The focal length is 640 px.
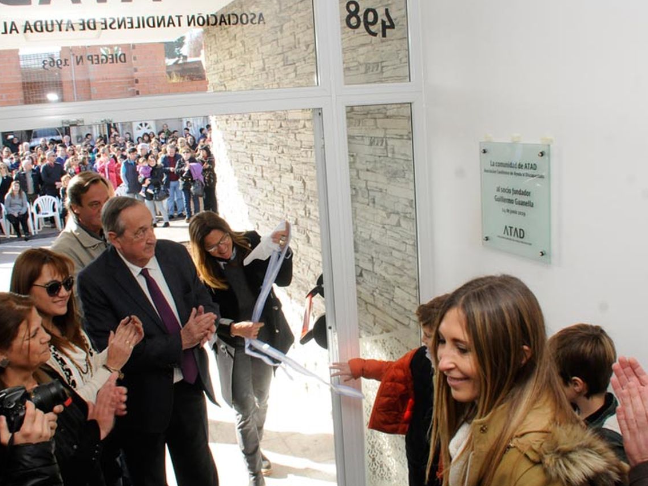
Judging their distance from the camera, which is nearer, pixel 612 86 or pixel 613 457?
pixel 613 457

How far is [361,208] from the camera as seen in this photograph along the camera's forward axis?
3100 millimetres

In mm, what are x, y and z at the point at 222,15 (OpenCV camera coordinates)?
(-431, -963, 2666)

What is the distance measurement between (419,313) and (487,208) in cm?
71

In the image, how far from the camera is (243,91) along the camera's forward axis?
273cm

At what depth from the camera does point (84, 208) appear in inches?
124

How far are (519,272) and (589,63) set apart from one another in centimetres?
85

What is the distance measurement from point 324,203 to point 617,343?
1426mm

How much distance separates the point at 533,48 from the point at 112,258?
1.94m

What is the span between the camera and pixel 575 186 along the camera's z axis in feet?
7.23

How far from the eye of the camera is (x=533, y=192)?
7.84ft

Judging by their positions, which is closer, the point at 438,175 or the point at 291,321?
the point at 438,175

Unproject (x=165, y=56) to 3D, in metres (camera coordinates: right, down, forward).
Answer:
(-0.66, -0.77, 2.62)

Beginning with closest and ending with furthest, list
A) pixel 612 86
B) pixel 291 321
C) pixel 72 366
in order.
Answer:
1. pixel 612 86
2. pixel 72 366
3. pixel 291 321

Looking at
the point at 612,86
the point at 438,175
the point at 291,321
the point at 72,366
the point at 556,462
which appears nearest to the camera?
the point at 556,462

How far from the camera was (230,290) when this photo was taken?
3317 mm

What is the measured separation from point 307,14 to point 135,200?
1.13 metres

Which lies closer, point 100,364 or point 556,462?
point 556,462

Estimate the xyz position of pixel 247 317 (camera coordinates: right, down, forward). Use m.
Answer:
(-0.40, 0.39, 3.35)

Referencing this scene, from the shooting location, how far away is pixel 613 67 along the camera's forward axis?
6.53ft

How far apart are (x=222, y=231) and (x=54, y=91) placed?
1085 millimetres

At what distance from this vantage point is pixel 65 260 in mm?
2569

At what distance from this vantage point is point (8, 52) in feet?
7.90
